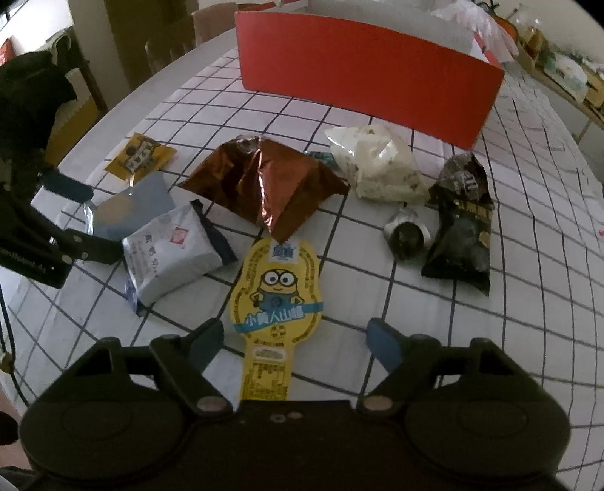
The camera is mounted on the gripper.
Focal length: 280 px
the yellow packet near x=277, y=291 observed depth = 16.2 centimetres
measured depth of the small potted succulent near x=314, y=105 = can't see any small potted succulent
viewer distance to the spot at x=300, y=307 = 15.6 centimetres
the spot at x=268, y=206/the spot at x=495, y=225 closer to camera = the spot at x=268, y=206
